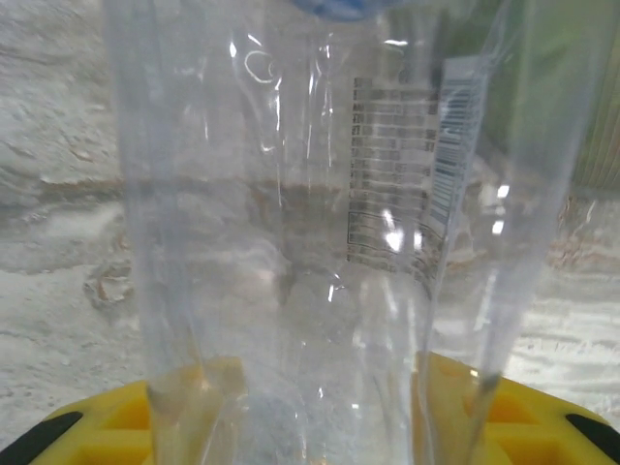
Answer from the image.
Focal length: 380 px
i need the depth for the spot at pixel (81, 261)
(Unit: millimetres)
=> 194
How much distance separates the camera from the spot at pixel (430, 333) (millimetres)?
=> 196
How far is the spot at pixel (81, 261) away from the spot at pixel (146, 314) (millimetres)?
=> 44
Quick sanity check: the spot at pixel (146, 314) more than 400 millimeters out from the camera? (yes/no)
=> No
From this vantage point, how far off is the spot at pixel (392, 219) (millimetres)?
=> 202
Using depth, how far is the spot at pixel (392, 219) from the spot at pixel (48, 365) (millimetres)?
=> 185
Work out how far the spot at pixel (508, 21) is from the camera's viewpoint. (Unit: millimetres)
=> 227
